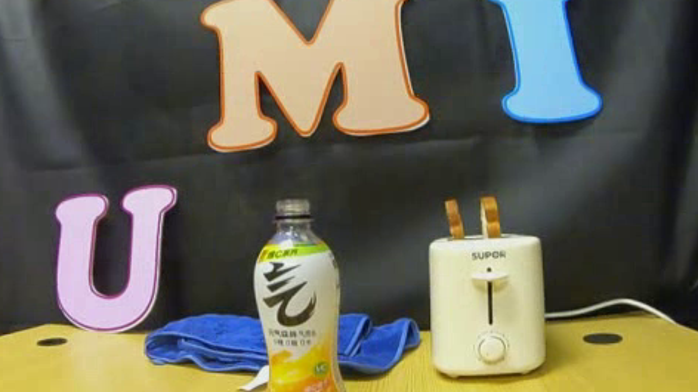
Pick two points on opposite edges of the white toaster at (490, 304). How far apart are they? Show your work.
Real span ≈ 12.6 cm
Opposite edges: (431, 308), (543, 302)
Span in pixels = √((543 - 431)² + (308 - 302)²) = 112 px
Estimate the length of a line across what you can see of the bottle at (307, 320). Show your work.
Real span ≈ 5.6 cm
Opposite edges: (262, 324), (337, 319)
Span in pixels = √((337 - 262)² + (324 - 319)²) = 75 px
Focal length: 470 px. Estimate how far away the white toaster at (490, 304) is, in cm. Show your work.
Depth = focal length × real span / span in pixels = 470 × 12.6 / 112 = 52.9 cm
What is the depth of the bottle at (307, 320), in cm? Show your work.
Depth = focal length × real span / span in pixels = 470 × 5.6 / 75 = 35.1 cm
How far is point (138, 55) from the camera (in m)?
0.801
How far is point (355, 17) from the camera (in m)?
0.723
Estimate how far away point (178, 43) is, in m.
0.776
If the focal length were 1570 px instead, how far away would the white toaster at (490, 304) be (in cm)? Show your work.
Depth = focal length × real span / span in pixels = 1570 × 12.6 / 112 = 176.6 cm
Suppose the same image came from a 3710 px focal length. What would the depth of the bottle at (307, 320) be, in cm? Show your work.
Depth = focal length × real span / span in pixels = 3710 × 5.6 / 75 = 277.0 cm
